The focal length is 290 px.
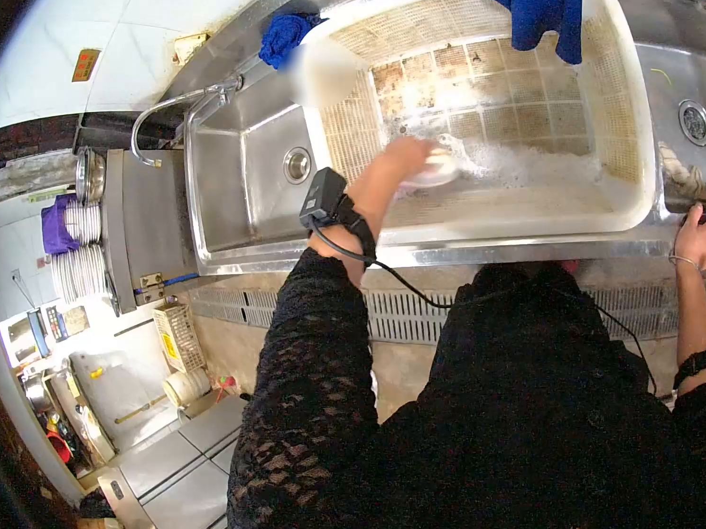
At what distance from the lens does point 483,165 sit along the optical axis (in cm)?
50.2

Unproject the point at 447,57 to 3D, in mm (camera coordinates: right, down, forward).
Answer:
(175, -429, 468)

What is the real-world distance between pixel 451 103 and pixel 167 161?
976mm

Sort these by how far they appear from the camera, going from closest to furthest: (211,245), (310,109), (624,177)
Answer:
1. (624,177)
2. (310,109)
3. (211,245)

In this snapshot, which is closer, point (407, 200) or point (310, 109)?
point (310, 109)

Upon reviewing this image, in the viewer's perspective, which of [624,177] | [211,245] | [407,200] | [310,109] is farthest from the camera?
[211,245]

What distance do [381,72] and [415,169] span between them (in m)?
0.30

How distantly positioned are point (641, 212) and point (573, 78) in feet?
1.01

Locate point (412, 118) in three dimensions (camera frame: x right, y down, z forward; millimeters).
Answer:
(117, -313, 559)

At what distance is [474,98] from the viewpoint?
48.1 centimetres

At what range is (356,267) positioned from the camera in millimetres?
311

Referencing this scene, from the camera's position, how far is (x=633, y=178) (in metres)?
0.27

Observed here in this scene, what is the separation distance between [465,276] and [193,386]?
344.3 cm

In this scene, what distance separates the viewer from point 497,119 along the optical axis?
47.1 centimetres

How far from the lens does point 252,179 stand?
99.5 cm

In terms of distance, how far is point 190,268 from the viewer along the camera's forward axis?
91.8cm

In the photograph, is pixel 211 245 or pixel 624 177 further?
pixel 211 245

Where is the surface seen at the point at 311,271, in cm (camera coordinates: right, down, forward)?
(-3.8, 0.6, 27.0)

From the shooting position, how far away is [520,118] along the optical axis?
1.467 ft

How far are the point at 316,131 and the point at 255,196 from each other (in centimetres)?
58.7

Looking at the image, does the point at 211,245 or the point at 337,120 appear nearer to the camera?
the point at 337,120

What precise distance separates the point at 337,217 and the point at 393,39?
1.384 ft

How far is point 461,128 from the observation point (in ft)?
1.68
